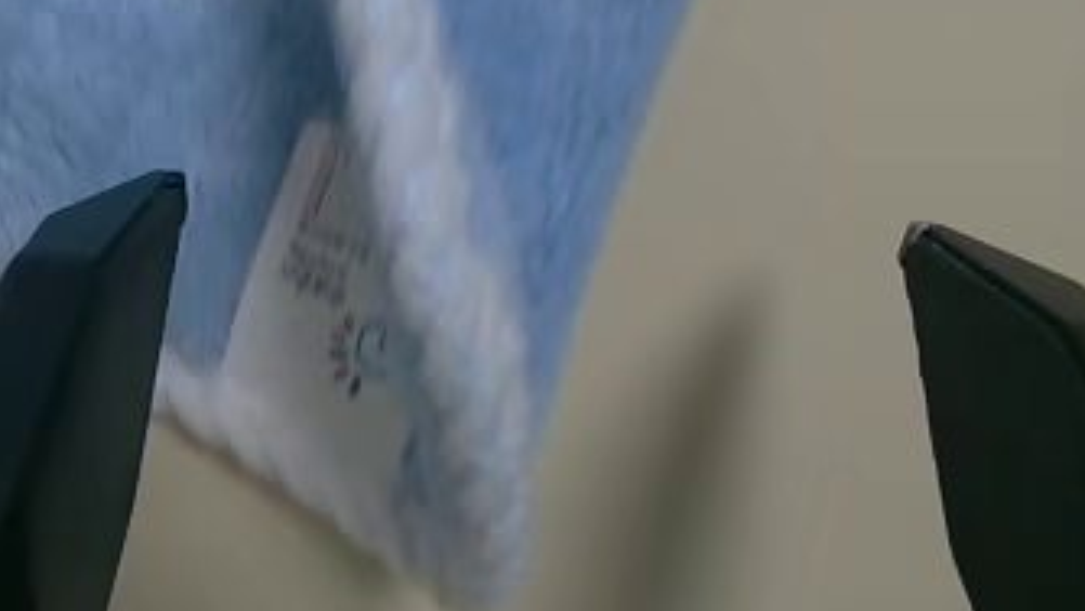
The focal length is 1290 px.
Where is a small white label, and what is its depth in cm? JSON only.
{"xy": [313, 339], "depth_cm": 14.7}
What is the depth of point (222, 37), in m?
0.141
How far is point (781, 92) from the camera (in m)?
0.154
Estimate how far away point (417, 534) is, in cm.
15.1
